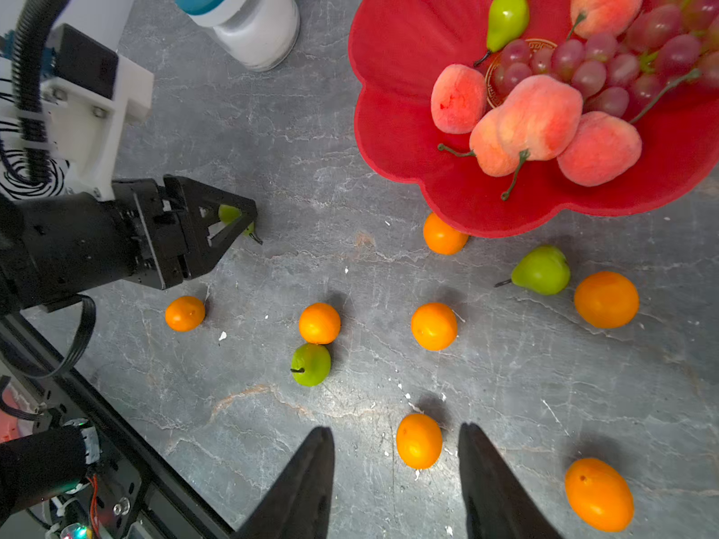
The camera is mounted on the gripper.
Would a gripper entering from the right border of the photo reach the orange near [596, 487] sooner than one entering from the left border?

Yes

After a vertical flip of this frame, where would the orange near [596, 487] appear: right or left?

Right

